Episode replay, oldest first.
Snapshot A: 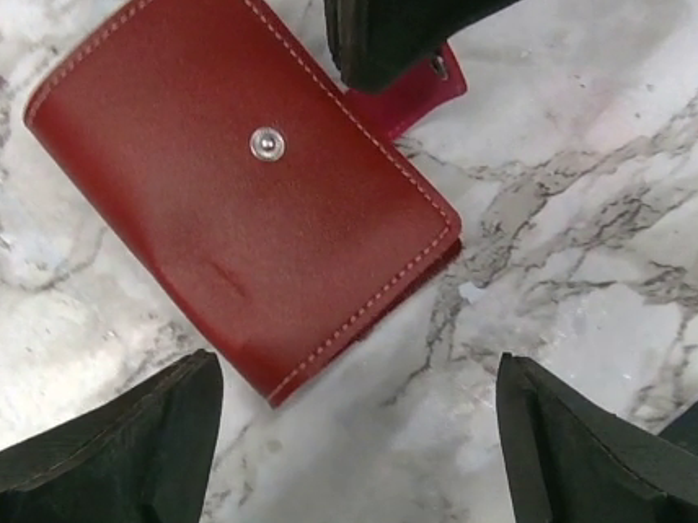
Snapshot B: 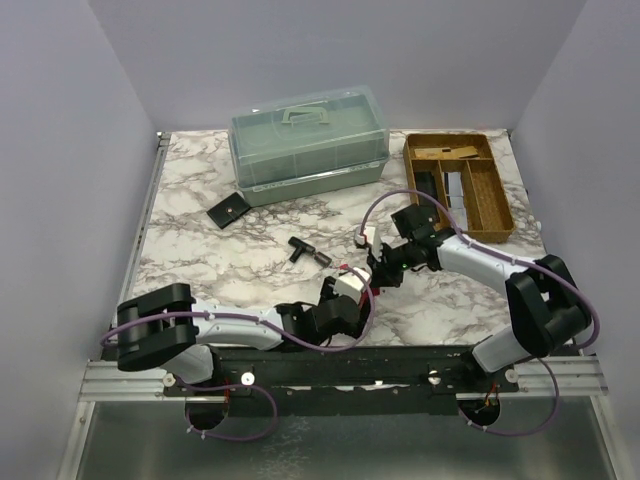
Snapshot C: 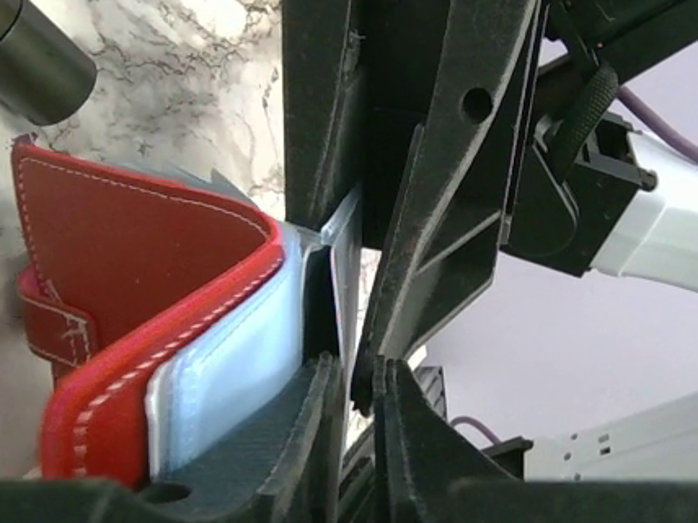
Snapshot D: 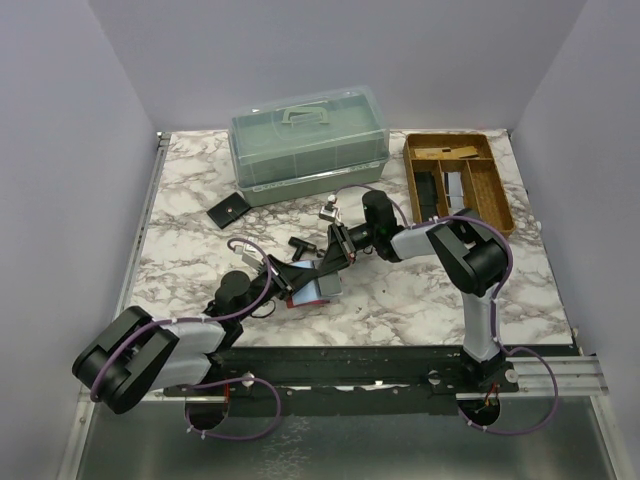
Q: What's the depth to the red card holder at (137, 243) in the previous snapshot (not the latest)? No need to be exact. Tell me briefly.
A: 16 centimeters.
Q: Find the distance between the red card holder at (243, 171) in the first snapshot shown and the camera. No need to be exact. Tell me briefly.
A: 17 centimeters.
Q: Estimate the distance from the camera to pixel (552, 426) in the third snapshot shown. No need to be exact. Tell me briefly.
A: About 79 centimeters from the camera.
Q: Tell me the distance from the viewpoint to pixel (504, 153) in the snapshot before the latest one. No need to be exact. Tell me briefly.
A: 18 centimeters or so.
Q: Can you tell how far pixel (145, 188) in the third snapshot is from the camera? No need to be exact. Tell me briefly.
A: About 15 centimeters.
